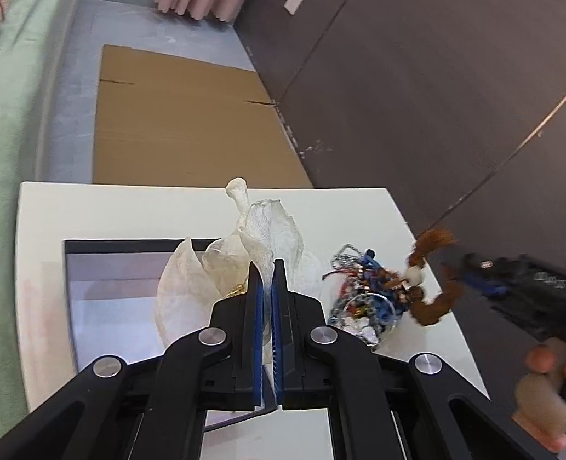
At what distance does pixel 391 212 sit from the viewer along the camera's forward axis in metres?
0.445

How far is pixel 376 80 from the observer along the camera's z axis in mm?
885

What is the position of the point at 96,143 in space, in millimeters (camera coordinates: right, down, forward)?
(-505, -224, 791)

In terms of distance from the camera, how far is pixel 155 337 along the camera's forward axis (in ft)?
0.710

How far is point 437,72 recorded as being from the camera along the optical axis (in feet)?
2.378

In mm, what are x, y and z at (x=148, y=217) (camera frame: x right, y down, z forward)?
(-112, -9, 265)

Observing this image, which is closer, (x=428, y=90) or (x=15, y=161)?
(x=15, y=161)

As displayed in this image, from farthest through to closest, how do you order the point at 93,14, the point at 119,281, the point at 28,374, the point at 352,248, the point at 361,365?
the point at 93,14
the point at 352,248
the point at 119,281
the point at 28,374
the point at 361,365

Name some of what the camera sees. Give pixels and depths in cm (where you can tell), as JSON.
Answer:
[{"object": "white mesh pouch", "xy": [268, 226]}, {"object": "bracelet", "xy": [427, 311]}, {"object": "white table", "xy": [372, 213], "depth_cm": 42.4}, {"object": "dark panelled wall", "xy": [482, 54], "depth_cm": 61.6}]

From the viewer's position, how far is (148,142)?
0.887 meters

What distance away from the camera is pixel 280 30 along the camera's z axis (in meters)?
1.233

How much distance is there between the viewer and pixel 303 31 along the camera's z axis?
3.680 feet

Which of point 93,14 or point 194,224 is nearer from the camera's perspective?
point 194,224

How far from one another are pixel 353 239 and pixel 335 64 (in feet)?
2.774

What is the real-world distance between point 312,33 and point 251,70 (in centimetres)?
39.7

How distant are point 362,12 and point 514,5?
1.672 feet

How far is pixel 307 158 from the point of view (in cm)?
115.8

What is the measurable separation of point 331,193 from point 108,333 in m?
0.295
